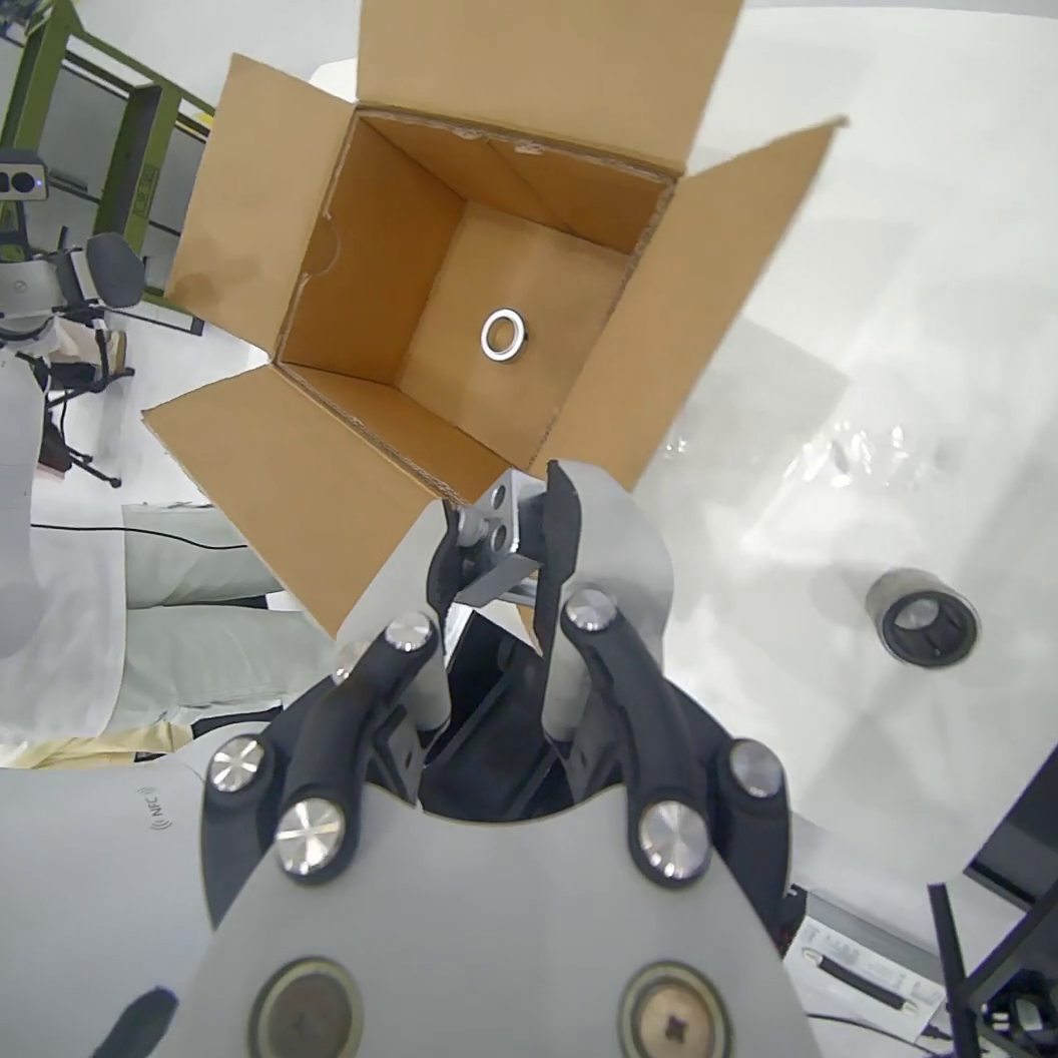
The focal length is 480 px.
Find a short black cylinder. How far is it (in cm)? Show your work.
Location: (924, 626)
Edge pixels: (892, 655), (947, 586)
Apparent size = √((947 - 892)² + (655 - 586)²) = 88 px
True size ≈ 5.2 cm
Depth = focal length · true size / apparent size = 480 · 5.2 / 88 = 28.4 cm
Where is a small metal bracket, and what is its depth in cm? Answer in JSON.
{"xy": [499, 505], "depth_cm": 12.3}
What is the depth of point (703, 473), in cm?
40.1
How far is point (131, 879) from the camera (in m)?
0.263
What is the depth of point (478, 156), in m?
0.355
